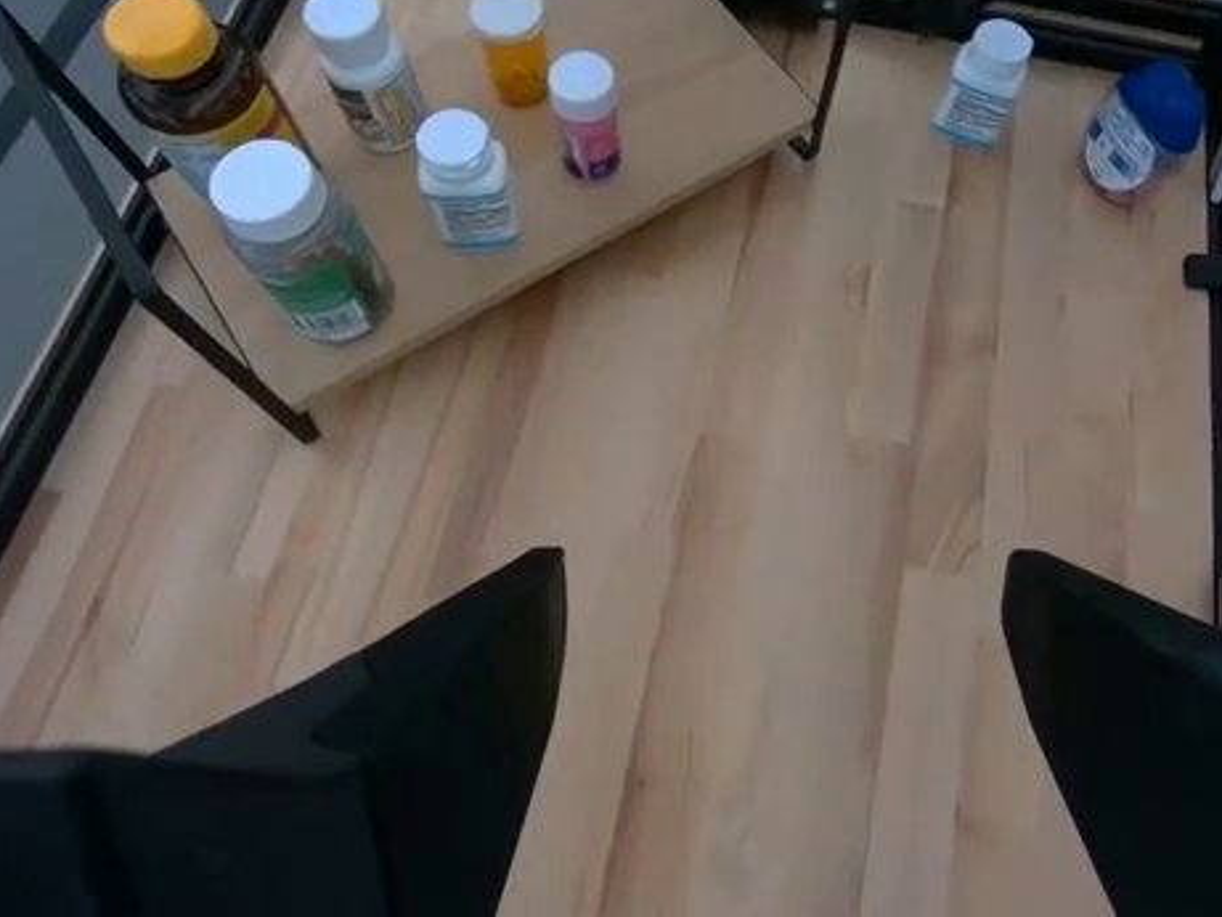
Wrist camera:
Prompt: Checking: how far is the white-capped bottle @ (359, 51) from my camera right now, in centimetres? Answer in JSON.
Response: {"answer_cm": 48.9}

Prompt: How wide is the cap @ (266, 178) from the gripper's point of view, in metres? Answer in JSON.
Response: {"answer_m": 0.048}

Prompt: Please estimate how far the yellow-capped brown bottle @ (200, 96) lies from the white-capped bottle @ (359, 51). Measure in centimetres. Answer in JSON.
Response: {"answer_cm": 9.1}

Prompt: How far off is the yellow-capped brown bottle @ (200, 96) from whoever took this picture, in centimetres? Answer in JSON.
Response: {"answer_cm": 44.0}

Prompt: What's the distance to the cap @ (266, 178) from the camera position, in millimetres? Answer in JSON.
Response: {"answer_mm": 414}

